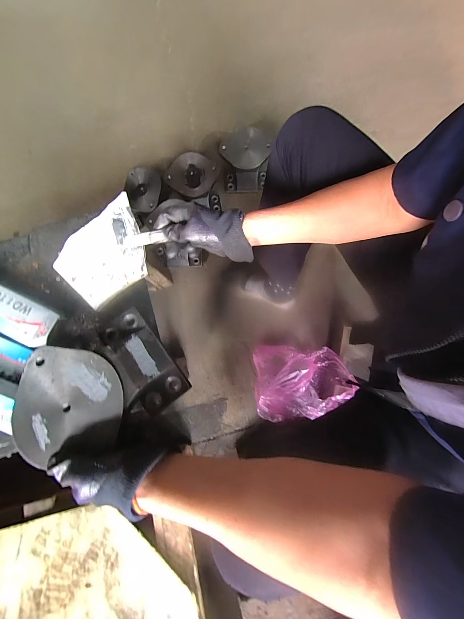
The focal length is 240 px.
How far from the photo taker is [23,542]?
460mm

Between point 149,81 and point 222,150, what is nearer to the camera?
point 222,150

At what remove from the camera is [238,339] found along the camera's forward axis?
70.8 centimetres

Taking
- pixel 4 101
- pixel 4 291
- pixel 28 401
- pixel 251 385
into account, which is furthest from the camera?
pixel 4 101

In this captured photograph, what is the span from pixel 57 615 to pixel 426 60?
201.0cm

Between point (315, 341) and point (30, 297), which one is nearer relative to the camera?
point (30, 297)

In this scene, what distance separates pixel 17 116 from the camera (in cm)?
106.1

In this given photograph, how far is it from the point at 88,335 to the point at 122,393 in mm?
148

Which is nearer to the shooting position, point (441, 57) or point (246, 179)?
point (246, 179)

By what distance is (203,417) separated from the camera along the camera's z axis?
0.650 metres

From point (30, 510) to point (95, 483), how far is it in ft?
1.287

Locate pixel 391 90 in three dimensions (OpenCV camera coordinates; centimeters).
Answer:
(66.2, -90.6, 97.4)

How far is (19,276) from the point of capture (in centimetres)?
42.2

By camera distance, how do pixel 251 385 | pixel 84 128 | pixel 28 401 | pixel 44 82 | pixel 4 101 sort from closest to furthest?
pixel 28 401, pixel 251 385, pixel 84 128, pixel 4 101, pixel 44 82

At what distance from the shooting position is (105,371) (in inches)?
12.18

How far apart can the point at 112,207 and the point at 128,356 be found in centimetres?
27.7

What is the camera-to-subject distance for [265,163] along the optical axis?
771 millimetres

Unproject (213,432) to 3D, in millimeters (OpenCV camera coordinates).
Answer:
(-47, 316, 643)

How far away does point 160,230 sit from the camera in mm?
375

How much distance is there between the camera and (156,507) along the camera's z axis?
23.7cm

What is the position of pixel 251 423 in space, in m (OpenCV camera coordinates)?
(0.051, 0.297, 0.648)

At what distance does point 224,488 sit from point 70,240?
1.450ft

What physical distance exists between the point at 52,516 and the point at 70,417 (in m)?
0.347
